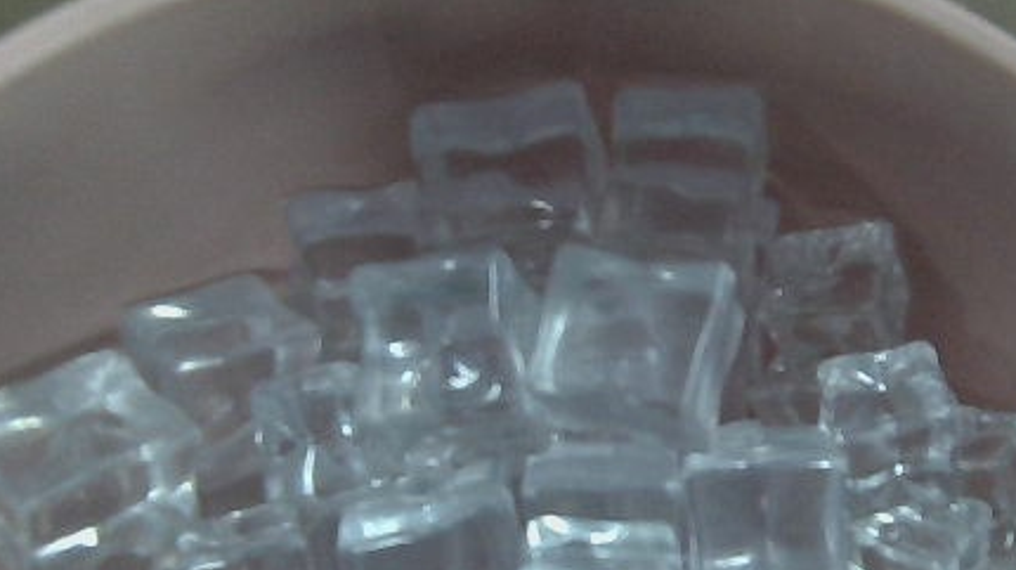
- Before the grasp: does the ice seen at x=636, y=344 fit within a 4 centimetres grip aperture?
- yes
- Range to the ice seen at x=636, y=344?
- 14.4 centimetres
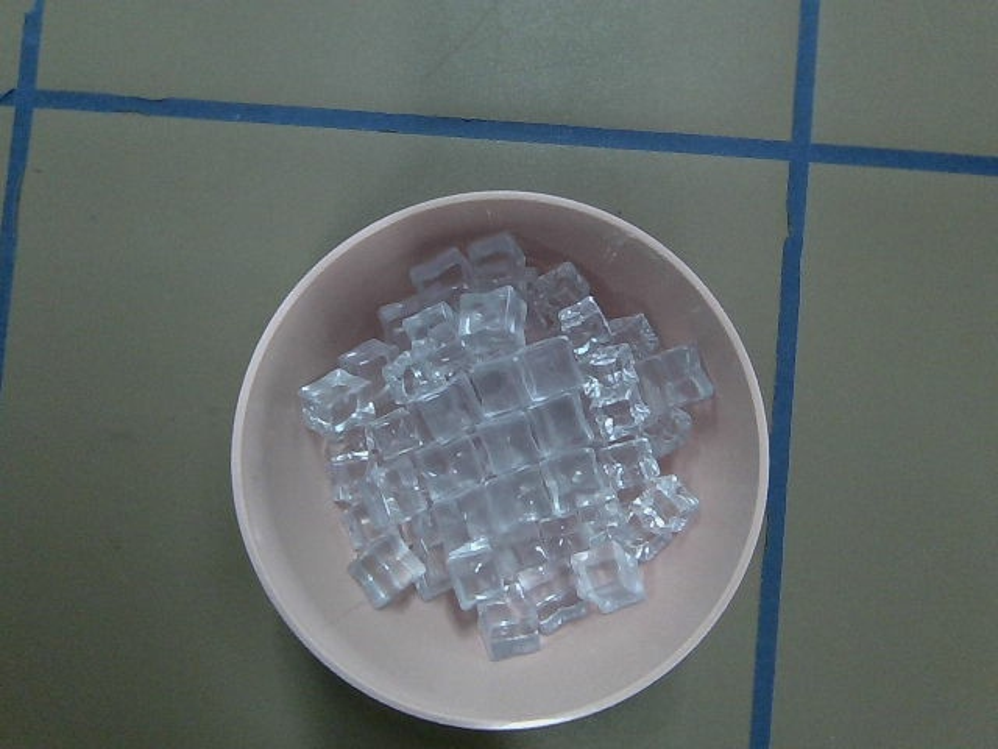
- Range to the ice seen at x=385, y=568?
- 32.1 centimetres
